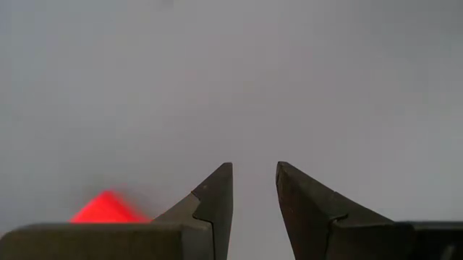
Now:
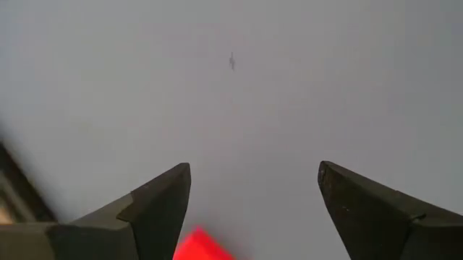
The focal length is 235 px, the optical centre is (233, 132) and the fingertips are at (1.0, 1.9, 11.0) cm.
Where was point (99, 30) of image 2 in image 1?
out of view
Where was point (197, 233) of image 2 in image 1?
[108, 195]
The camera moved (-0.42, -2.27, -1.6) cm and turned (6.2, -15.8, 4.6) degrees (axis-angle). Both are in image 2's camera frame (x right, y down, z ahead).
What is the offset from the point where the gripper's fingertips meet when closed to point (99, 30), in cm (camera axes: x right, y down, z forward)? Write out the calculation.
In image 1: out of view, so can't triangulate
Estimated depth ≈ 22.4 cm
Right of the camera = (x − centre x) × depth ÷ focal length = (99 − 233) × 22.4 ÷ 235 = -12.8 cm
Down from the camera = (y − centre y) × depth ÷ focal length = (30 − 132) × 22.4 ÷ 235 = -9.7 cm
From the fingertips = (right, down, depth) − fingertips = (-12.8, -9.7, 22.4) − (1.0, 1.9, 11.0) = (-13.8, -11.6, 11.4) cm
Would the fingertips close on that exact spot? no
